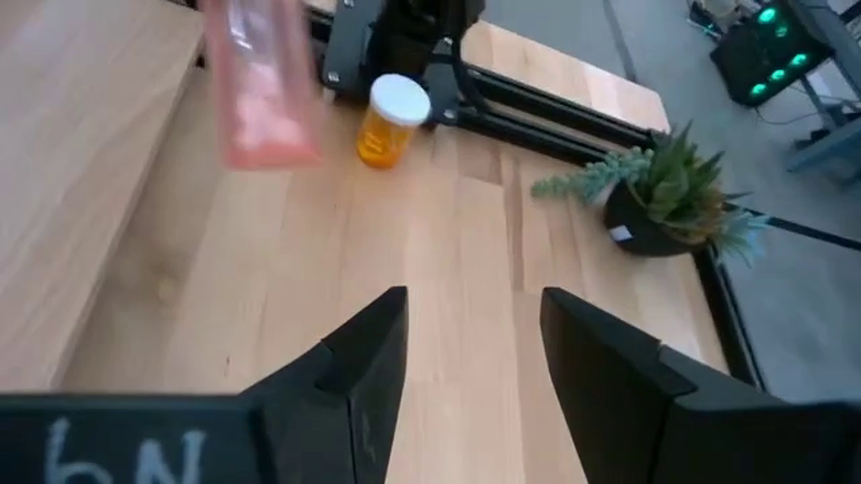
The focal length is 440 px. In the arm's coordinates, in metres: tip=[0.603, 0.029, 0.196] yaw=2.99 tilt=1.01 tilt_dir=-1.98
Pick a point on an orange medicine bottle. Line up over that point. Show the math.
Orange medicine bottle: pixel (398, 108)
Where the gripper would land: (328, 440)
Offset right in the image ≈ 0.009 m
Offset up in the image ≈ 0.213 m
Image right, in the arm's axes = (cos(yaw), sin(yaw)) = (cos(2.99), sin(2.99)) = (-0.989, 0.151)
Image up, in the arm's axes = (-sin(yaw), cos(yaw)) = (-0.151, -0.989)
Move = offset right · image right + offset up · image up = 0.009 · (-0.989, 0.151) + 0.213 · (-0.151, -0.989) = (-0.041, -0.209) m
Target = tip + move = (0.603, 0.029) + (-0.041, -0.209) = (0.562, -0.180) m
Length of the move = √((-0.041)² + (-0.209)²) = 0.213 m
Lined up before the move (within 0.02 m)? 0.213 ≥ 0.02, so no
